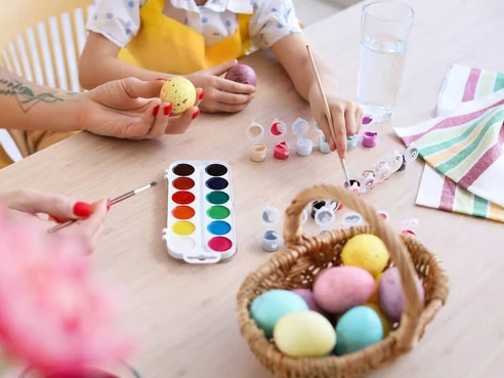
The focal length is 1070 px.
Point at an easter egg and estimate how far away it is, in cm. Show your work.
Position in the image: (342, 289)
Edge pixels: (315, 296), (373, 281)
Span in pixels = √((373 - 315)² + (296 - 281)²) = 60 px
Real span ≈ 5.8 cm
Distance from the camera = focal length × real span / span in pixels = 1070 × 5.8 / 60 = 103.4 cm
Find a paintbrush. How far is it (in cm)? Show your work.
Position in the image: (327, 111)
Edge pixels: (307, 45), (349, 185)
Span in pixels = √((349 - 307)² + (185 - 45)²) = 146 px
Real span ≈ 18.0 cm
Distance from the camera = focal length × real span / span in pixels = 1070 × 18.0 / 146 = 131.9 cm
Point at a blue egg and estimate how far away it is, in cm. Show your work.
Position in the image: (275, 308)
Edge pixels: (253, 319), (300, 296)
Span in pixels = √((300 - 253)² + (319 - 296)²) = 52 px
Real span ≈ 4.9 cm
Distance from the camera = focal length × real span / span in pixels = 1070 × 4.9 / 52 = 100.8 cm
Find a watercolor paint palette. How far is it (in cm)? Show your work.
Position in the image: (200, 212)
Edge pixels: (197, 161), (203, 262)
Span in pixels = √((203 - 197)² + (262 - 161)²) = 101 px
Real span ≈ 11.7 cm
Distance from the camera = focal length × real span / span in pixels = 1070 × 11.7 / 101 = 124.0 cm
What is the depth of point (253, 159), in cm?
133.6
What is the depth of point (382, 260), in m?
1.062
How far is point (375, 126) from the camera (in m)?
1.407
